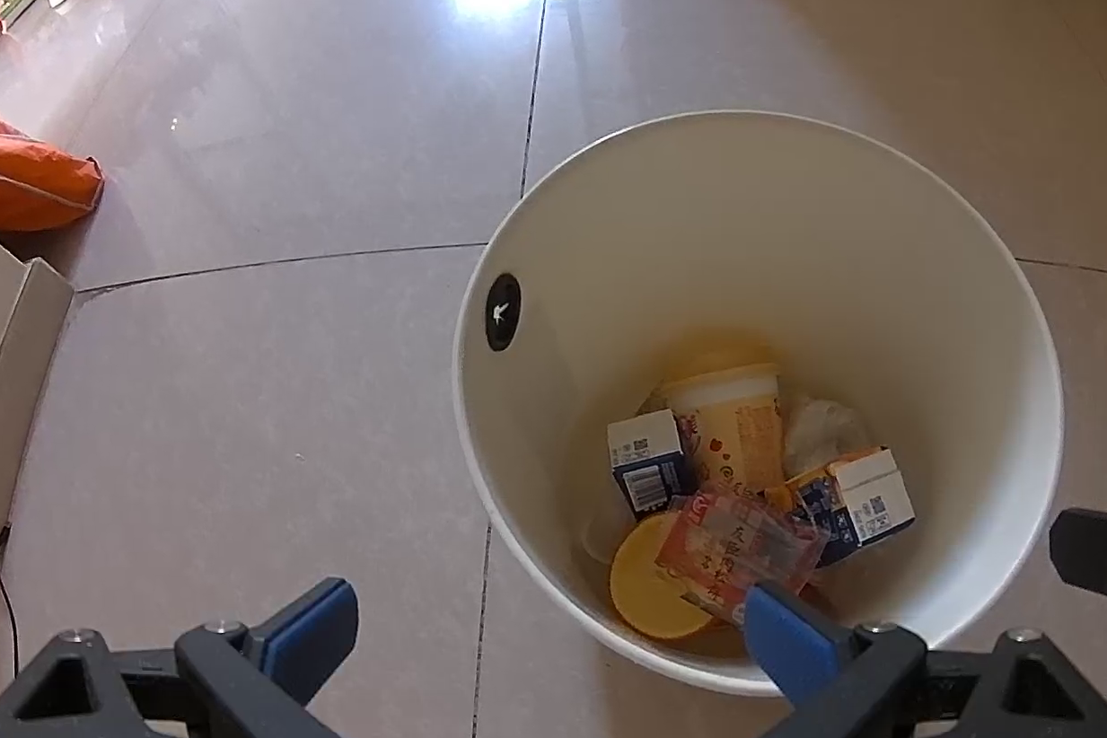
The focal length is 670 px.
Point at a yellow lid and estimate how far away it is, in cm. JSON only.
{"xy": [644, 581], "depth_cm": 42.3}
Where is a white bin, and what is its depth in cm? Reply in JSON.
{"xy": [999, 384], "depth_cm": 26.8}
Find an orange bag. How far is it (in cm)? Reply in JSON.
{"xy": [12, 172], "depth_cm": 58.8}
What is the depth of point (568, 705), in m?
0.46
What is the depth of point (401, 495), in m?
0.53
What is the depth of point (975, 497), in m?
0.28
